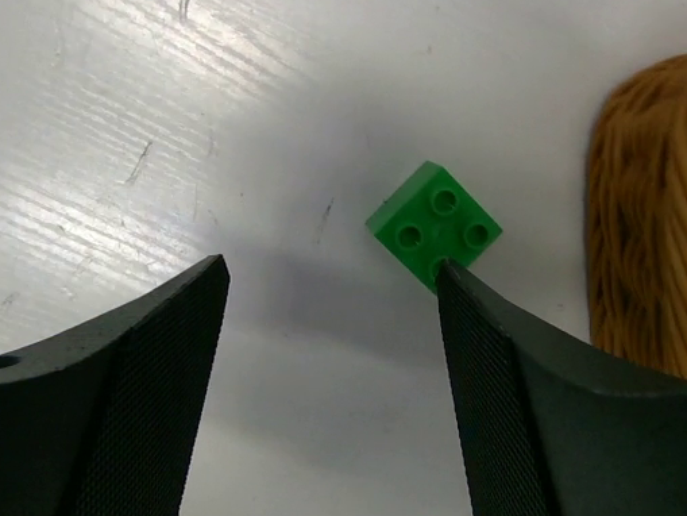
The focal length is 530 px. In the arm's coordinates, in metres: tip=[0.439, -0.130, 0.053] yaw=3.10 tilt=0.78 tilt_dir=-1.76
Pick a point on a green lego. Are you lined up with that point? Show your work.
Green lego: at (428, 222)
Where the gripper would land if lowered straight down: (319, 244)
Gap right in the picture ≈ 0.033 m
Gap up in the picture ≈ 0.010 m
Picture right, in the arm's axes = (cos(yaw), sin(yaw)) = (cos(3.10), sin(3.10)) = (-0.999, 0.042)
Picture up, in the arm's axes = (-sin(yaw), cos(yaw)) = (-0.042, -0.999)
Move = gap right × picture right + gap up × picture up = 0.033 × (-0.999, 0.042) + 0.010 × (-0.042, -0.999) = (-0.033, -0.009) m
Goal = tip + move = (0.439, -0.130) + (-0.033, -0.009) = (0.406, -0.139) m
Distance to move = √((-0.033)² + (-0.009)²) = 0.034 m
Lined up (within 0.02 m)? 0.034 ≥ 0.02, so no
